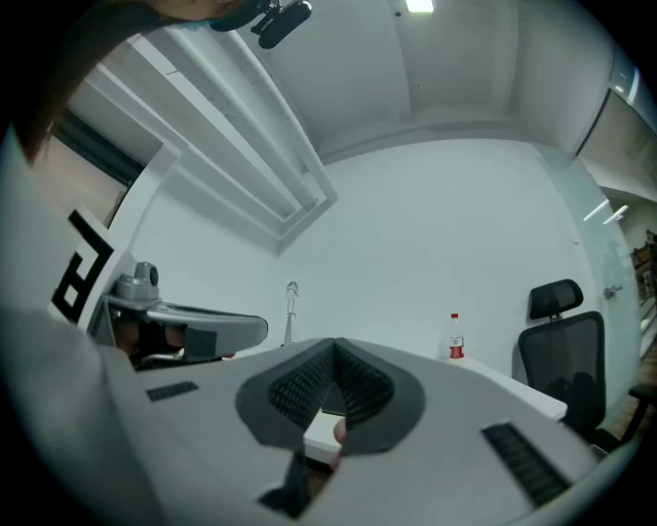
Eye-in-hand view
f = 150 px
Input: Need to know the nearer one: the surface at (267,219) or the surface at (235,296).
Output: the surface at (235,296)
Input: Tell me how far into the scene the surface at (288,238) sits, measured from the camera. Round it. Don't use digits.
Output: one hundred twenty-six centimetres
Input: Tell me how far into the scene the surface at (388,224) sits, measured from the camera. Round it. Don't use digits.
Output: ninety-five centimetres
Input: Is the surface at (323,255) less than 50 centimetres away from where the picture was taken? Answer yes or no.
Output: no
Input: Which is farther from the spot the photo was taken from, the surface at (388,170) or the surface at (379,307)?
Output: the surface at (388,170)
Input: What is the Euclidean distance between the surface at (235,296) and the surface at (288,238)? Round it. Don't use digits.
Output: sixty-two centimetres
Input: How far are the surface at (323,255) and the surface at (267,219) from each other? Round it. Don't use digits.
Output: fifty-eight centimetres
